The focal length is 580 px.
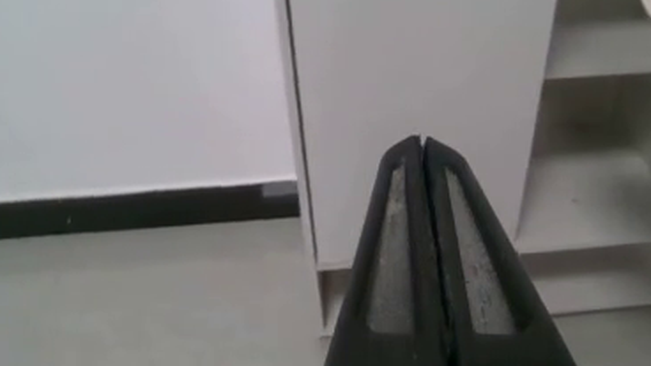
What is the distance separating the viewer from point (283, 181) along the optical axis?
29.96 inches

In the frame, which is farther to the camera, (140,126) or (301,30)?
(140,126)

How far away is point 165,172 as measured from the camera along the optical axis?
0.747 metres

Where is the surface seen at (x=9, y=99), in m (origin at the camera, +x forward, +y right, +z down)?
(0.687, -0.360, -0.095)

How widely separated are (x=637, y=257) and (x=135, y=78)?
635 millimetres

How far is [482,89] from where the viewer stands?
462 millimetres

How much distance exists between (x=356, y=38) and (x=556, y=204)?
0.331m

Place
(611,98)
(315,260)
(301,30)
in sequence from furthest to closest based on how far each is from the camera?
(611,98) > (315,260) > (301,30)

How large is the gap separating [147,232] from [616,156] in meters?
0.598

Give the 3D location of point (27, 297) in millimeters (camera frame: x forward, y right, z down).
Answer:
(719, -356, 138)

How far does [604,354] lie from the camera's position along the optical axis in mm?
620

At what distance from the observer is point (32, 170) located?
74.0cm

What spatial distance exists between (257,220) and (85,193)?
0.715ft

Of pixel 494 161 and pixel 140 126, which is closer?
pixel 494 161

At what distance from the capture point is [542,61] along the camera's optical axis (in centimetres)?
44.9

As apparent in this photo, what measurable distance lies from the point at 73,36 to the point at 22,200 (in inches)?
9.47

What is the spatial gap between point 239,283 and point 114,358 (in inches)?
6.20

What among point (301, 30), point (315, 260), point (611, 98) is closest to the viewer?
point (301, 30)

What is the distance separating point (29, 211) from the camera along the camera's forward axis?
761mm

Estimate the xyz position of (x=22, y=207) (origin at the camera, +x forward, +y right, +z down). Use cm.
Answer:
(75.8, -38.2, 3.1)

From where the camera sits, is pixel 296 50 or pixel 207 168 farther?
pixel 207 168

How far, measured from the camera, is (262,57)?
66.8cm

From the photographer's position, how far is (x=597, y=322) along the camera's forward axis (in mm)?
651
